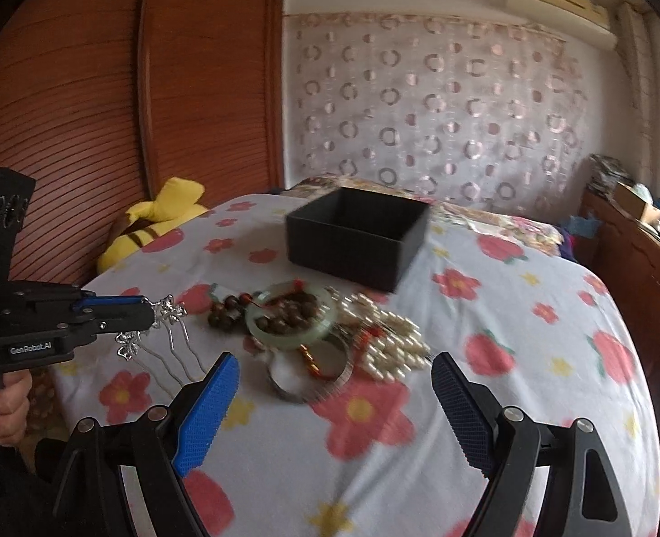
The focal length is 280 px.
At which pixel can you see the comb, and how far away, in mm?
(169, 315), 174 mm

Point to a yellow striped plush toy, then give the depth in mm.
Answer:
(156,222), 662 mm

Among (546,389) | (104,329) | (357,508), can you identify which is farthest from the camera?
(546,389)

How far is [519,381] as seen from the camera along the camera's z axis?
6.55 inches

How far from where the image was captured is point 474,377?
6.96 inches

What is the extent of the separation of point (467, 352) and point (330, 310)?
117 mm

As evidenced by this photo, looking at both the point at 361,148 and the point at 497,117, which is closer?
the point at 497,117

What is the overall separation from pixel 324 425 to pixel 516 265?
313 millimetres

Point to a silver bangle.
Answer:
[314,376]

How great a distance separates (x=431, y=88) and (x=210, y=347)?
6.936 ft

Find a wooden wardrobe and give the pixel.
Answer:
(110, 113)

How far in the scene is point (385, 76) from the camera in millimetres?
1687

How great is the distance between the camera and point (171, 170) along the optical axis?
821 millimetres

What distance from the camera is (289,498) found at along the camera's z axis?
112 millimetres

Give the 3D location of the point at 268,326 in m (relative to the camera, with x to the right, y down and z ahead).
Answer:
(-0.049, 0.045, 0.214)

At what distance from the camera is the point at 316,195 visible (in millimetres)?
1253

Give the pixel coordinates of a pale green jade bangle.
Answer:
[292,327]

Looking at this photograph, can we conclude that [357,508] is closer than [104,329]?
Yes

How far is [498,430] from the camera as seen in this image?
0.060m

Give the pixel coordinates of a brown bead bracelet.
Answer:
[228,313]

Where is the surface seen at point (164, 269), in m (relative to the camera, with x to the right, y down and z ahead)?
(-0.209, -0.001, 0.309)

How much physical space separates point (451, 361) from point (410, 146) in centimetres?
210.9

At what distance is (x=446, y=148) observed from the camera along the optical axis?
1.793 meters
